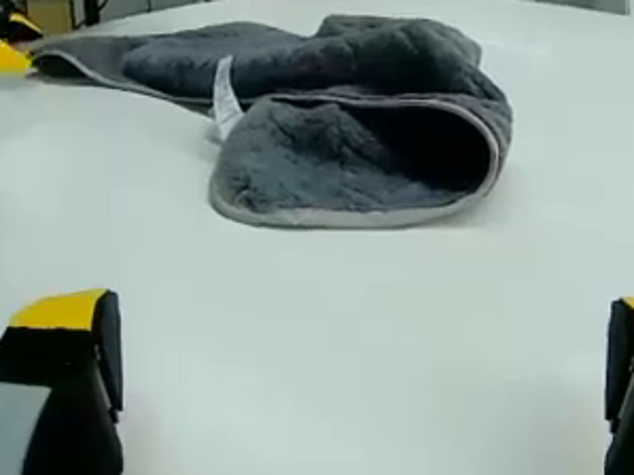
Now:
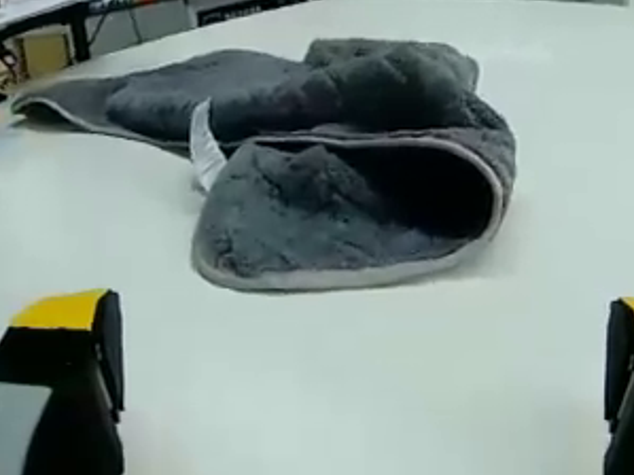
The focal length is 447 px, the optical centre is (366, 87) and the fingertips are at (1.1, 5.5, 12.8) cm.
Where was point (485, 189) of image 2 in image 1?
[484, 148]
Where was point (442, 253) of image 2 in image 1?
[442, 203]
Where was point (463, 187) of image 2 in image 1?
[464, 146]
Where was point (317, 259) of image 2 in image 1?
[327, 201]
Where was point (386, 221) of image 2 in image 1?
[393, 172]
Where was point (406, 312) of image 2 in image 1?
[406, 258]
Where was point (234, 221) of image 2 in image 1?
[252, 163]
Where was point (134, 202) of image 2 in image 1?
[148, 151]
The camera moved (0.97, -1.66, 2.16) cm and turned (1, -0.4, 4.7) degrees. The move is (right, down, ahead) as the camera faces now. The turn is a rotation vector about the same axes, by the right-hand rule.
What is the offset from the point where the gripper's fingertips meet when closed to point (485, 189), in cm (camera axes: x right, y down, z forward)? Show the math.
Same point in image 1: (484, 148)
Lens distortion: too large to triangulate
Depth by eye ≈ 20.2 cm
Right of the camera ≈ 5.6 cm
Down from the camera ≈ 4.8 cm
From the fingertips = (right, down, depth) - fingertips = (5.6, 4.8, 20.2) - (1.1, 5.5, 12.8) = (4.5, -0.7, 7.4) cm
Between the fingers? no
